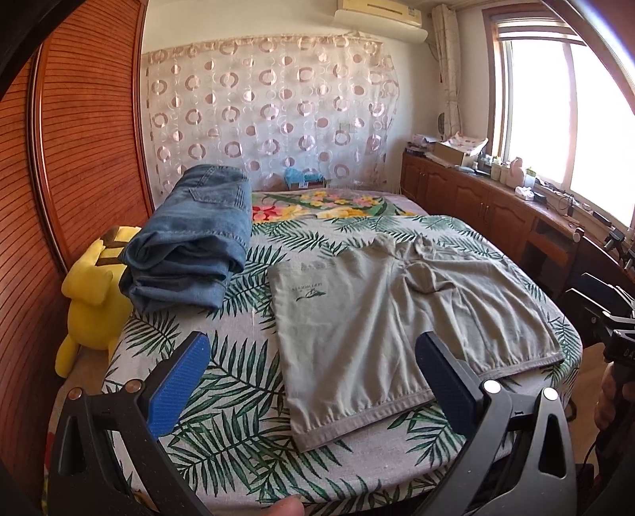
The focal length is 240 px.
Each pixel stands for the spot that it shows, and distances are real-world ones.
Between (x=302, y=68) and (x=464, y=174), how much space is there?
4.911ft

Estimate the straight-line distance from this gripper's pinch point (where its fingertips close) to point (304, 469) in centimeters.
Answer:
11.6

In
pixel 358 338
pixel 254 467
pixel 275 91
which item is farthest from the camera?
pixel 275 91

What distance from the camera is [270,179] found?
1.993 m

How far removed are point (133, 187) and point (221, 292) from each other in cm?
102.6

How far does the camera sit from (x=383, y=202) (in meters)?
1.363

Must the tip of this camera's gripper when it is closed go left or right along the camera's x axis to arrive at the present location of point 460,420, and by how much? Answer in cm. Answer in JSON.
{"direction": "right", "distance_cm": 5.0}

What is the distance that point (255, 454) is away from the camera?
14.5 centimetres

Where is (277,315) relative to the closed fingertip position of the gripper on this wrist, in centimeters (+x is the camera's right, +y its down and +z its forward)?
(-3.9, 2.0, 14.3)

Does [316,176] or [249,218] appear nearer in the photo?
[249,218]

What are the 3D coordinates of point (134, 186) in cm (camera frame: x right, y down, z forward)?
(-83.6, -38.4, 89.4)

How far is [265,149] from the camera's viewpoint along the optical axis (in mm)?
1853

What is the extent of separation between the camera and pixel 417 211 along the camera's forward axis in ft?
4.209

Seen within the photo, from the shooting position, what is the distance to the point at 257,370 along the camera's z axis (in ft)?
0.700

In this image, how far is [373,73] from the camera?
1.579 metres

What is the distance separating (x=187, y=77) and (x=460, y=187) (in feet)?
7.454

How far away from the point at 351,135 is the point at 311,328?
2.038 meters

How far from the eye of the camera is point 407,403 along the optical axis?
176 millimetres

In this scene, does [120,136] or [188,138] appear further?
[188,138]

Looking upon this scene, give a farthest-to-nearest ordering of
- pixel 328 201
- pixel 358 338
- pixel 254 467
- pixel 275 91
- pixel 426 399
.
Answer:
pixel 275 91
pixel 328 201
pixel 358 338
pixel 426 399
pixel 254 467

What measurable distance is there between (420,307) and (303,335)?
15.0 cm

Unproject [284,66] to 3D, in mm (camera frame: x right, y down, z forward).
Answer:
(-215, -1615, 1475)

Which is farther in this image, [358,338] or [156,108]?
[156,108]

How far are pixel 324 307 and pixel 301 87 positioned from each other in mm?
2003

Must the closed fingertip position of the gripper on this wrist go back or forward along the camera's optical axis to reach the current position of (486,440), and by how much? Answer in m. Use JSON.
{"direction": "back", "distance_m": 0.092}

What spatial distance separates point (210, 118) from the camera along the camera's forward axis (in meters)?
1.603

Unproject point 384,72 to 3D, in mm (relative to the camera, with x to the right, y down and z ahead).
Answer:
(643, -1709, 1581)
